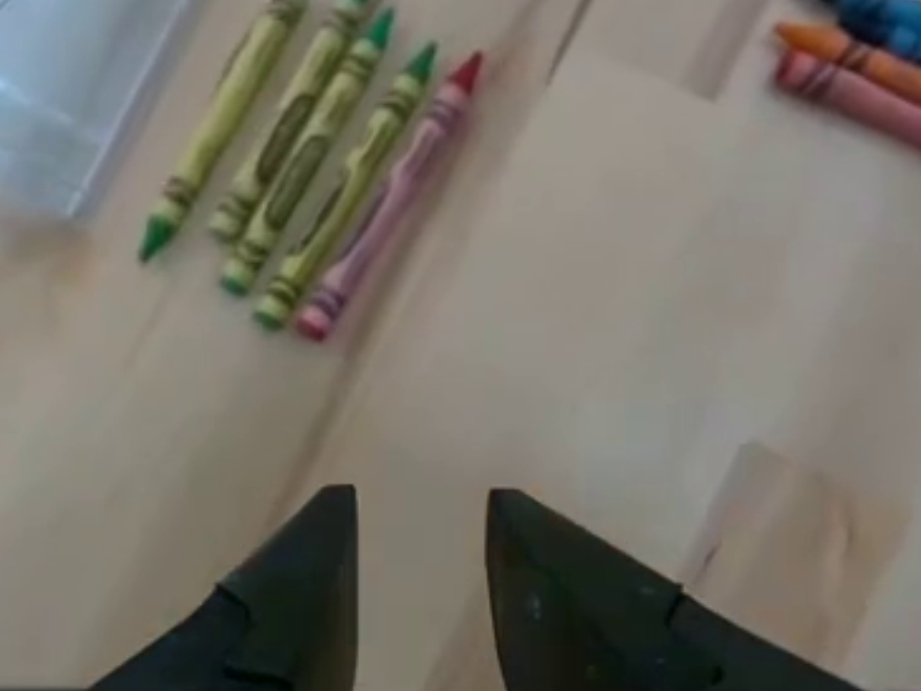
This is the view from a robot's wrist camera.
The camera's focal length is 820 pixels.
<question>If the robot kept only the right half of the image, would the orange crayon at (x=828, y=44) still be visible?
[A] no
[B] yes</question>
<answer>B</answer>
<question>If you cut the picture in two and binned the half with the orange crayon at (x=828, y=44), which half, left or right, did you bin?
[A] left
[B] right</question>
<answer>B</answer>
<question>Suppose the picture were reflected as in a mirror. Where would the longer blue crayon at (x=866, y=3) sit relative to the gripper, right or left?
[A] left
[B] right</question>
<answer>A</answer>
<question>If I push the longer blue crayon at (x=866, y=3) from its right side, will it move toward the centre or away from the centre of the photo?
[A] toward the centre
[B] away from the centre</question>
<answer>A</answer>
